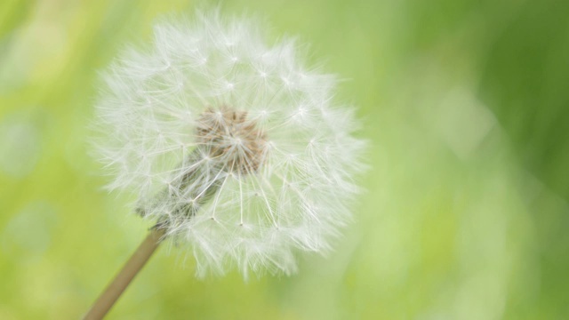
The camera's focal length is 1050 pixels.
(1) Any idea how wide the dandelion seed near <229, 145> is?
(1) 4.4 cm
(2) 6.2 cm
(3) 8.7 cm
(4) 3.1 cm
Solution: (1)
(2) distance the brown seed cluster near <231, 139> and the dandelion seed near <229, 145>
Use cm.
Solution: 0.1 cm.
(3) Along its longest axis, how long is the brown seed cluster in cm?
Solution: 1.2 cm.
